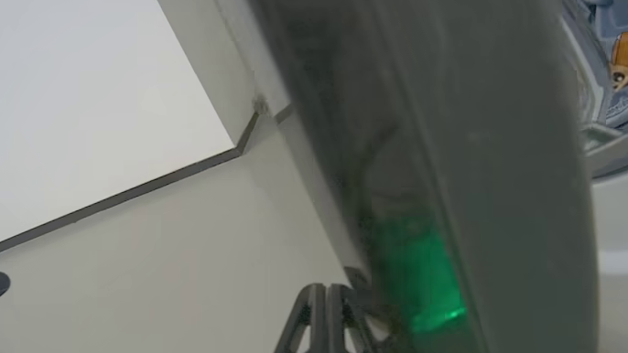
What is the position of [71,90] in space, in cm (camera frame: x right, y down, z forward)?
(-76.9, -27.1, 144.0)

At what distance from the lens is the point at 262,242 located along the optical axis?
977 mm

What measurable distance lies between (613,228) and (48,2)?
1.51 metres

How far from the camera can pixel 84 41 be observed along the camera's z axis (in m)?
1.37

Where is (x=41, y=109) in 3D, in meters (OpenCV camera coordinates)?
(-0.887, -0.219, 1.466)

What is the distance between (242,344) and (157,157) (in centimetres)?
96.5

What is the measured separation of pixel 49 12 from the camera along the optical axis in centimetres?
133.4

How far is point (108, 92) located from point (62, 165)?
1.111 ft

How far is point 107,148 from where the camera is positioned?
1.51 m

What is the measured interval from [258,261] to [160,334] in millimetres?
236

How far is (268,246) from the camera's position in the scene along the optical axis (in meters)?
0.95

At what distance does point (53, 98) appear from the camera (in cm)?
145.2

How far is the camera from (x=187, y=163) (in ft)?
4.91

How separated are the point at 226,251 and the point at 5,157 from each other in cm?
106.6

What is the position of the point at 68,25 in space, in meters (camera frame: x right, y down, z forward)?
(-0.726, -0.447, 1.351)

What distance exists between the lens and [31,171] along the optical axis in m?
1.56

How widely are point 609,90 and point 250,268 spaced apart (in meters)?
0.72

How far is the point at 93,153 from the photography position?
1.52m
